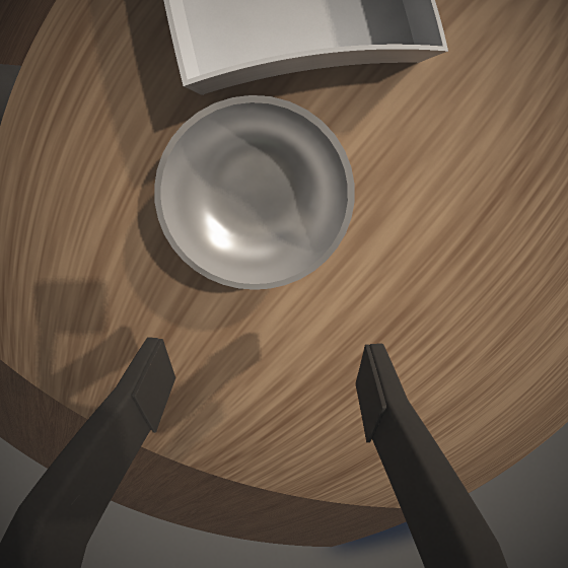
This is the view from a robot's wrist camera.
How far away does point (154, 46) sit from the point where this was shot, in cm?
Close to 10.0 cm.
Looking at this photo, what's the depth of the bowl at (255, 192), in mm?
Estimated at 137 mm.
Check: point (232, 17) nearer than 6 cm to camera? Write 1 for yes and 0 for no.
0
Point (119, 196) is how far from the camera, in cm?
Roughly 13.8 cm.
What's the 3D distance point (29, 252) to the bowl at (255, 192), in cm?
My estimate is 16.7 cm.
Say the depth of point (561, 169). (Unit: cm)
I'd estimate 12.8 cm.
